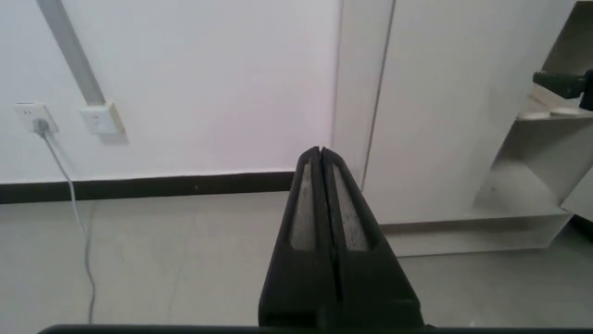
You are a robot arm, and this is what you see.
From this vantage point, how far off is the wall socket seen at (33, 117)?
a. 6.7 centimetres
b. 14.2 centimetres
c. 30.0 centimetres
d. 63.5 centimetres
d. 63.5 centimetres

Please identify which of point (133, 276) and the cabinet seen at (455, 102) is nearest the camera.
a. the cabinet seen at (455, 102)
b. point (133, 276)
a. the cabinet seen at (455, 102)

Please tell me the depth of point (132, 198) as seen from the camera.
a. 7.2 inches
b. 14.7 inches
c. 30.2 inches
c. 30.2 inches

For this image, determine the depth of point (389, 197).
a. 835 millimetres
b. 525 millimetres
b. 525 millimetres

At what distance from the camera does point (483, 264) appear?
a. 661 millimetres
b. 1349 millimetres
a. 661 millimetres

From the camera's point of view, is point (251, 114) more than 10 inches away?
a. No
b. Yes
b. Yes

